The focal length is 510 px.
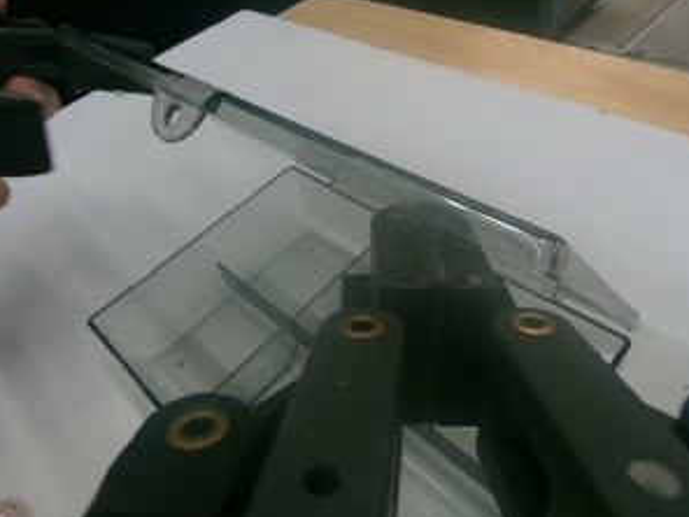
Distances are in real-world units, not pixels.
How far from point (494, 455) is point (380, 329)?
0.025 metres

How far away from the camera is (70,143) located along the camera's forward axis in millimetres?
429

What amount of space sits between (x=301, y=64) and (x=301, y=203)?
20.7 centimetres

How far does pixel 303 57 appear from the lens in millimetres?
447

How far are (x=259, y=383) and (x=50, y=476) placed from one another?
99mm

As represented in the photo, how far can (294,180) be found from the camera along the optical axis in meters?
0.273

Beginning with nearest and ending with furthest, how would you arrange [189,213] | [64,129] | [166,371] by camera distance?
[166,371] < [189,213] < [64,129]

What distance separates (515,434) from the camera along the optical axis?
0.068 m

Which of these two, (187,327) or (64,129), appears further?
(64,129)

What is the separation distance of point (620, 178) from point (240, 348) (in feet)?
0.740

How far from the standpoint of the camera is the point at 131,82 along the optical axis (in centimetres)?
24.2

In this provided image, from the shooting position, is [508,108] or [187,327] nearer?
[187,327]

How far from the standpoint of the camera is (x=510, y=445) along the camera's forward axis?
0.231ft

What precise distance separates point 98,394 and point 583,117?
0.321m

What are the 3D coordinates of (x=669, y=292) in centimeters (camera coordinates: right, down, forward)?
(14.9, 1.6, 22.1)

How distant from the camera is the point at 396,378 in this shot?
6.2 centimetres

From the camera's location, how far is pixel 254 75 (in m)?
0.442

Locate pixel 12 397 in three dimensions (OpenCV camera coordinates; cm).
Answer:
(-16.7, 7.0, 26.7)

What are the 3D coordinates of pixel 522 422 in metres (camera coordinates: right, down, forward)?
(0.022, 0.020, 0.060)

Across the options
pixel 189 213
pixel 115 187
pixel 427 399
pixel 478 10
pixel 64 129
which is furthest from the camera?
pixel 478 10

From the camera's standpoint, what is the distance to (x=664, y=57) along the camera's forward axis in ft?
4.874

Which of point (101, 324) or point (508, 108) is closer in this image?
point (101, 324)

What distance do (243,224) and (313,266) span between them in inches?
1.74
